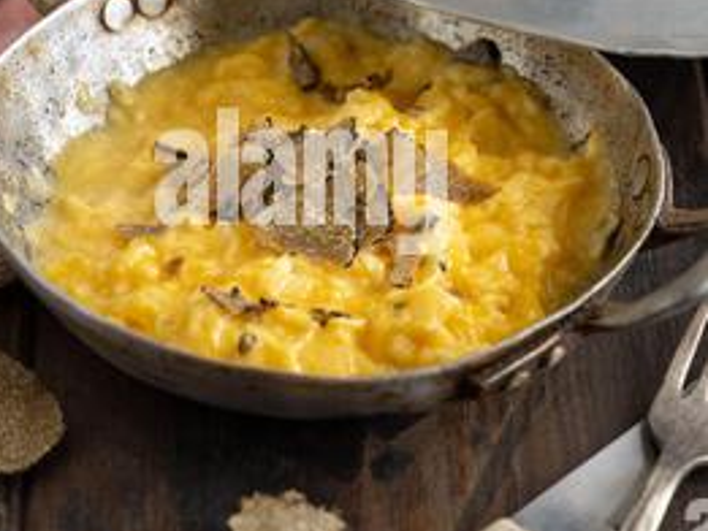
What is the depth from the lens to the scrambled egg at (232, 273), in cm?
52.1
